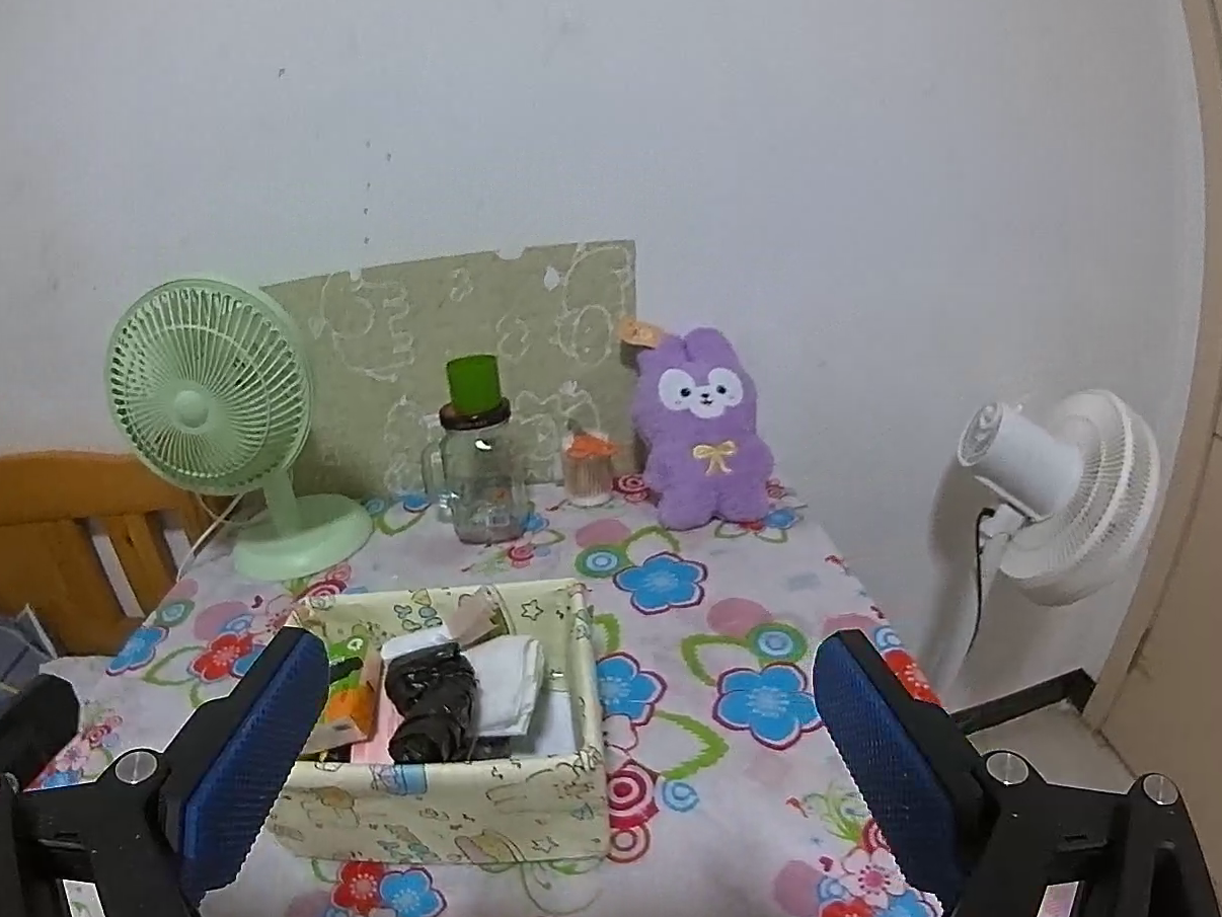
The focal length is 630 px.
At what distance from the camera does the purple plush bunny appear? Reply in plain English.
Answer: Its depth is about 63.8 cm.
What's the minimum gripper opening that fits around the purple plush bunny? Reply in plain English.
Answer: Maybe 11.9 cm.
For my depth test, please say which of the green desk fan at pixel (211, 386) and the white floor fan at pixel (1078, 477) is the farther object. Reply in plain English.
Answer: Looks like the white floor fan.
